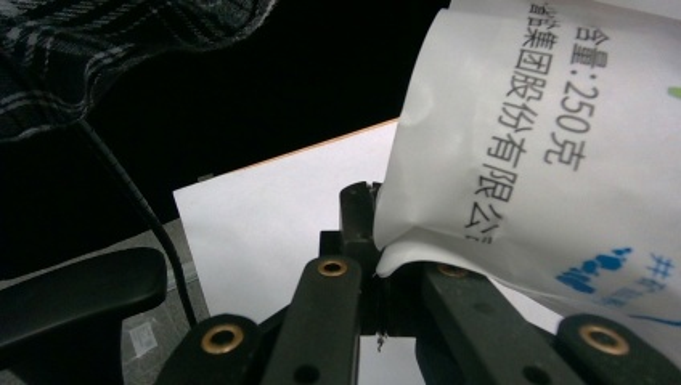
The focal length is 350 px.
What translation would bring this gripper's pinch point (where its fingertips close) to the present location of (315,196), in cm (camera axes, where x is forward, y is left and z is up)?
(25.6, 3.4, 0.2)

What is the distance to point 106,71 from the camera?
0.11m

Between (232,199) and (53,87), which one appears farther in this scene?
(232,199)

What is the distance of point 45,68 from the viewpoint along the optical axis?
0.10 m

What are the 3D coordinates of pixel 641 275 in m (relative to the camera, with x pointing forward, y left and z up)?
(0.067, -0.058, -0.016)

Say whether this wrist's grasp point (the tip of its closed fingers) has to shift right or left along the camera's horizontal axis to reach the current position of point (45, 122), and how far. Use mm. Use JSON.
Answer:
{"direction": "left", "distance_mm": 108}

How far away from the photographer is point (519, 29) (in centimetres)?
7.4

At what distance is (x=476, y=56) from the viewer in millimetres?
73

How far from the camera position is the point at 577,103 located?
0.226ft

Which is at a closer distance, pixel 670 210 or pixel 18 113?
pixel 670 210

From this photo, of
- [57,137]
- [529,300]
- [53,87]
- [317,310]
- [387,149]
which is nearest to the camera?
[317,310]

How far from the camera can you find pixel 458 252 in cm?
7.5

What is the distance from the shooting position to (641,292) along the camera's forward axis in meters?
0.07

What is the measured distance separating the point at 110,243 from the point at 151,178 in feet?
0.92

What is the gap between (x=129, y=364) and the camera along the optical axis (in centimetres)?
92.3

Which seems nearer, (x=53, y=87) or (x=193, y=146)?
(x=53, y=87)

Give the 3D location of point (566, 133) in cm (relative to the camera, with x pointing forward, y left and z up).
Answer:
(6.9, -4.5, 1.2)

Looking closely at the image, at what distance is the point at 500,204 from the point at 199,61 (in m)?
0.94

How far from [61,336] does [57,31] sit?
331 millimetres

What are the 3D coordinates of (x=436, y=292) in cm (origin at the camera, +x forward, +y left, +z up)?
(6.7, -1.8, -1.9)

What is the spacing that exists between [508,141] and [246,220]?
301 millimetres

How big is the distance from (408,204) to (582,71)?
44mm

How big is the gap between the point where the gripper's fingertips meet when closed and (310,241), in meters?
0.20

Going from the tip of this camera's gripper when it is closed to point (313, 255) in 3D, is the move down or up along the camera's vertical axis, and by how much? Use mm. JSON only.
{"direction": "down", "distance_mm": 47}

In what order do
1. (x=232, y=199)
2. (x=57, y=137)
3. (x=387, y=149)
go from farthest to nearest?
(x=57, y=137)
(x=387, y=149)
(x=232, y=199)

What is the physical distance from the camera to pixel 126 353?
0.95 metres
